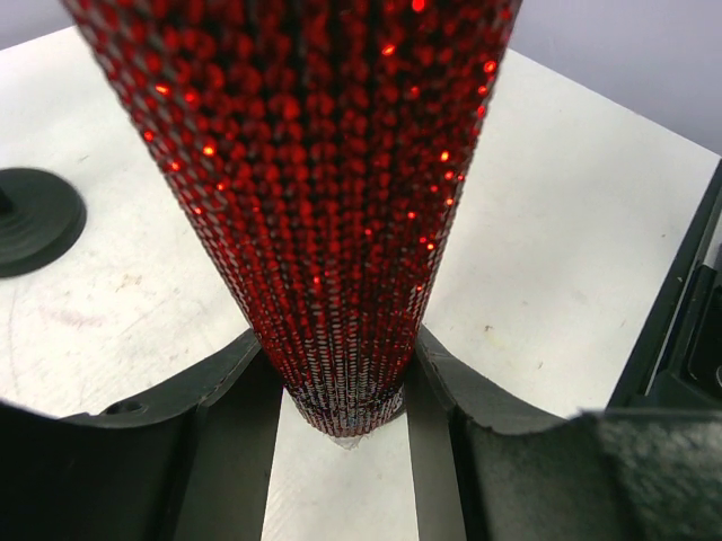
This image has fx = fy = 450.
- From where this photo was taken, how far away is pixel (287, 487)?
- Its depth is about 0.283 meters.
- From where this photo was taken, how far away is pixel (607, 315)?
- Its depth is about 0.391 meters.
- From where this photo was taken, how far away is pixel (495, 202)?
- Its depth is about 0.450 meters.
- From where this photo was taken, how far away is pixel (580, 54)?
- Its depth is about 0.615 meters.
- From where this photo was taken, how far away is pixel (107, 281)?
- Its depth is about 0.348 meters.
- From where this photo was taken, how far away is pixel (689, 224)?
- Its depth is about 0.470 meters.
